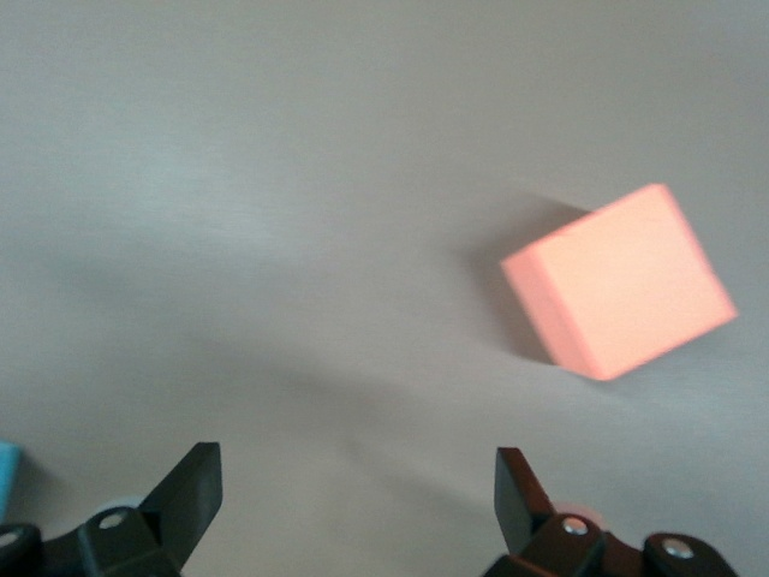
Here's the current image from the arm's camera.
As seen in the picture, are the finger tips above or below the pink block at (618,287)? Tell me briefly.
In the picture, the finger tips are below the pink block at (618,287).
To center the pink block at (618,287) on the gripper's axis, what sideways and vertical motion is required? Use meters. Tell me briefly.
Move 0.100 m to the right and 0.063 m up.
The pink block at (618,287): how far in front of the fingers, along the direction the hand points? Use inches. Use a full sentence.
Depth-wise, along the approach, the pink block at (618,287) lies in front of the fingers by 0.9 in.
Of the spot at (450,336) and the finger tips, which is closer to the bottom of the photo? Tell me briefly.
The finger tips are closer to the bottom edge than the spot at (450,336).
